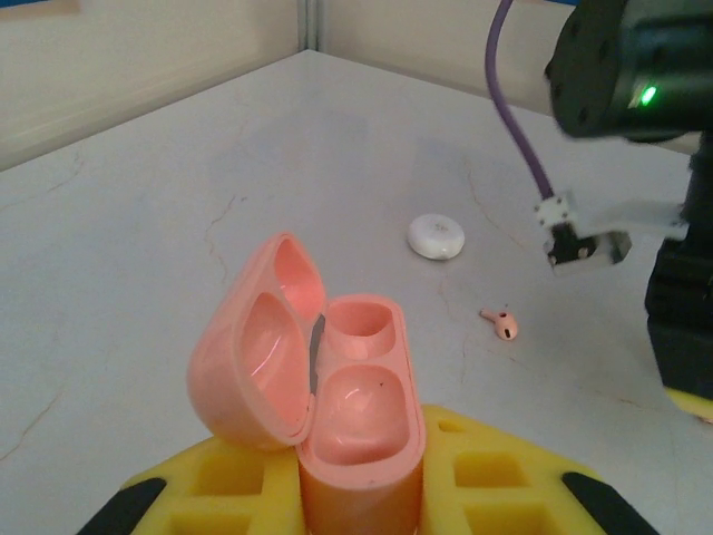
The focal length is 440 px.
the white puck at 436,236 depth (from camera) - 0.374 m
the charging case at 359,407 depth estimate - 0.079 m
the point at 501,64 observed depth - 0.656 m
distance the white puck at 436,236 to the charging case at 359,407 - 0.306 m
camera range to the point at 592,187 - 0.482 m
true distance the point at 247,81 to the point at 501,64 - 0.381 m
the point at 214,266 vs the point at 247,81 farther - the point at 247,81
